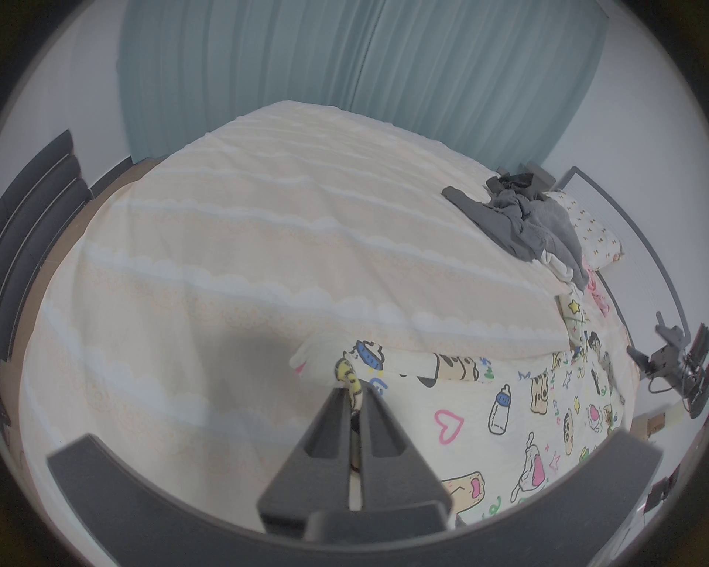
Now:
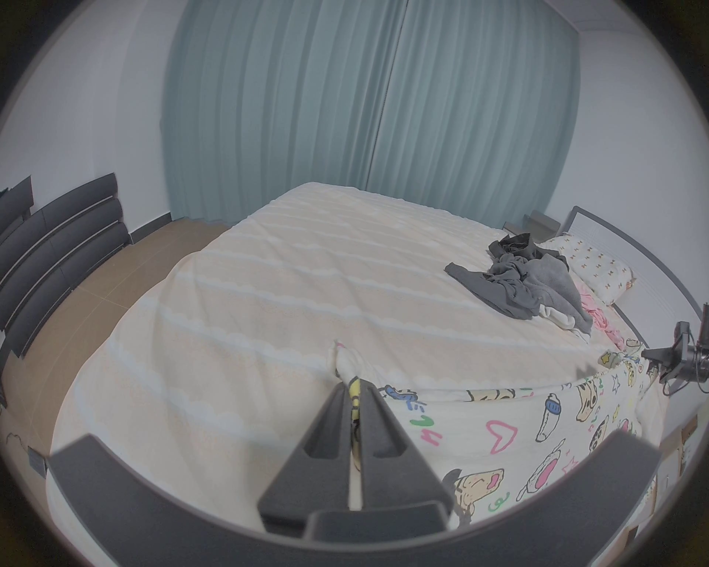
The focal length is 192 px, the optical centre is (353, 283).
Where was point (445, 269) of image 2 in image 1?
[443, 193]
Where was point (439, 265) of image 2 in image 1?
[435, 188]
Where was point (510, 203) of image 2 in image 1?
[507, 149]
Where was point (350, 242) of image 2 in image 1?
[328, 152]
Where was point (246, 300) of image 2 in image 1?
[183, 217]
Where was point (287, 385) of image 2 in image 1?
[226, 328]
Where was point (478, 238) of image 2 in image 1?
[474, 173]
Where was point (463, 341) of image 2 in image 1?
[469, 273]
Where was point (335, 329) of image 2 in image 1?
[302, 245]
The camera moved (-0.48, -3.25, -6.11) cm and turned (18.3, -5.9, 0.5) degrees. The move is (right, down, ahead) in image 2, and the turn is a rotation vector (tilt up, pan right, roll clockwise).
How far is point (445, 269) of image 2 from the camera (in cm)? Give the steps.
Same point in image 1: (443, 193)
Lens distortion: too large to triangulate
Depth: about 38.6 cm
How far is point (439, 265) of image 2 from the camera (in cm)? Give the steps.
Same point in image 1: (435, 188)
Lens distortion: too large to triangulate
Depth: about 39.8 cm
